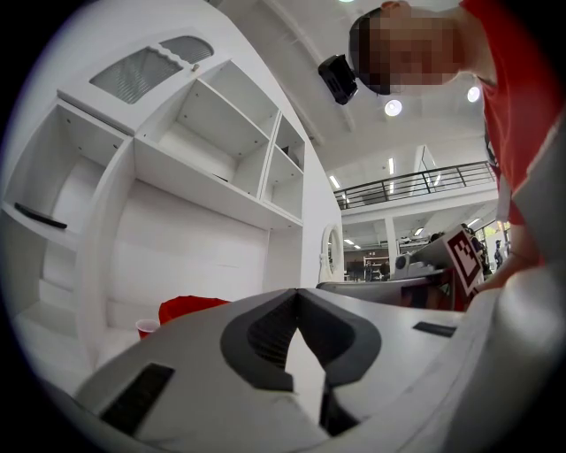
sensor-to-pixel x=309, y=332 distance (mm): 85
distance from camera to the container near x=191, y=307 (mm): 224
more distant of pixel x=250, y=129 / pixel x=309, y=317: pixel x=250, y=129
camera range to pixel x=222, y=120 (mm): 418
